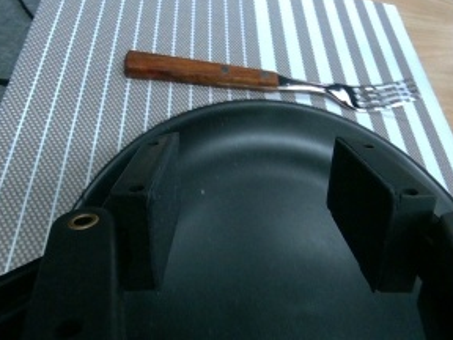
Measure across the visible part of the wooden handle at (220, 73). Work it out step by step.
Actual span ≈ 9.9 cm
Opposite edges: (124, 63), (278, 79)
Apparent span = √((278 - 124)² + (79 - 63)²) = 155 px
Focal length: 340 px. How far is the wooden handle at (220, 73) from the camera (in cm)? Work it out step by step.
Depth = focal length · actual span / apparent span = 340 · 9.9 / 155 = 21.7 cm
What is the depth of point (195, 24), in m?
0.25
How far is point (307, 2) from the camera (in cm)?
30.4
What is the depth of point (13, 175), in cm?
16.5
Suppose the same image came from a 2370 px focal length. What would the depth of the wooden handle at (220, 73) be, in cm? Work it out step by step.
Depth = focal length · actual span / apparent span = 2370 · 9.9 / 155 = 151.4 cm
